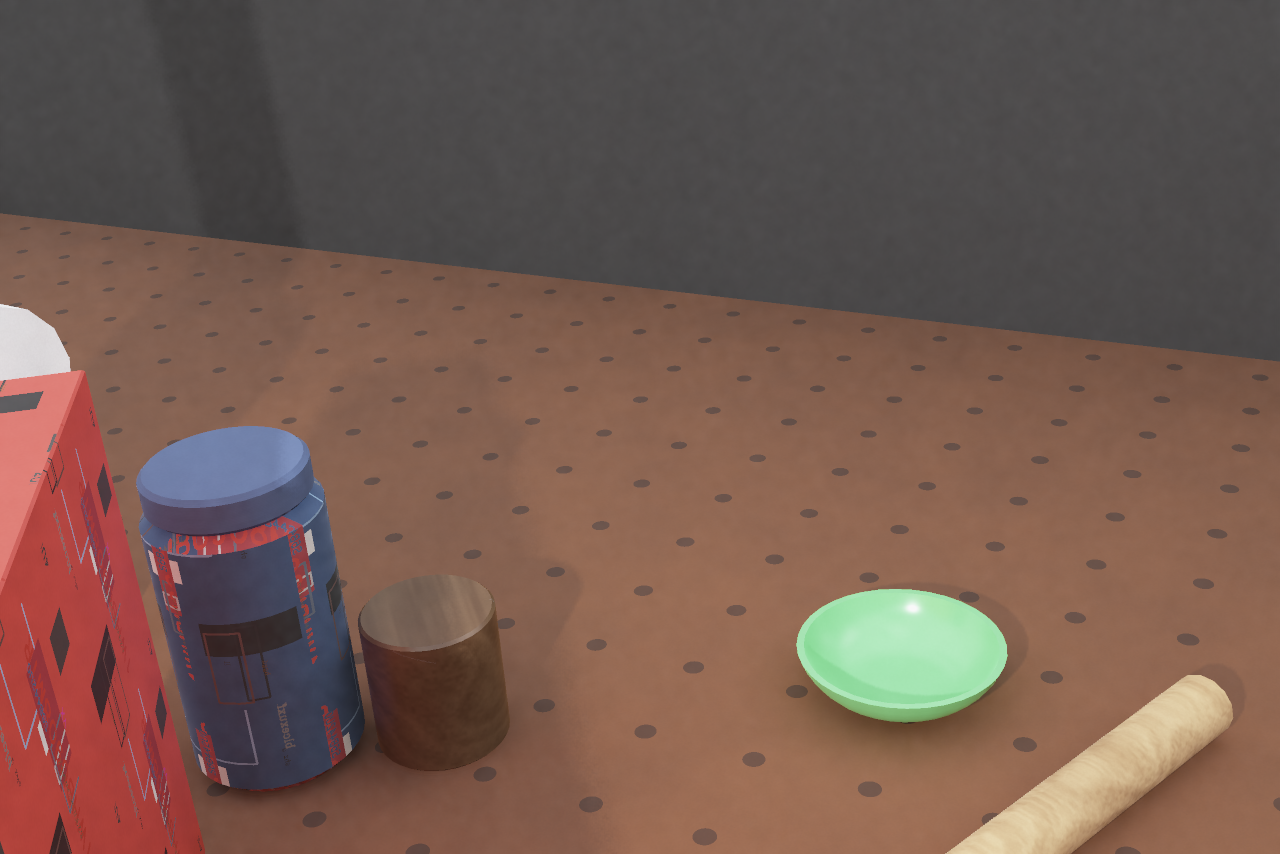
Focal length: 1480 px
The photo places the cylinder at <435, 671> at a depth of 22.5 inches.
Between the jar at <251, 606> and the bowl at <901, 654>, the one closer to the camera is the jar.
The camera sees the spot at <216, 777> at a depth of 23.0 inches.
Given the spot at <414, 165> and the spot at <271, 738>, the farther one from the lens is the spot at <414, 165>.
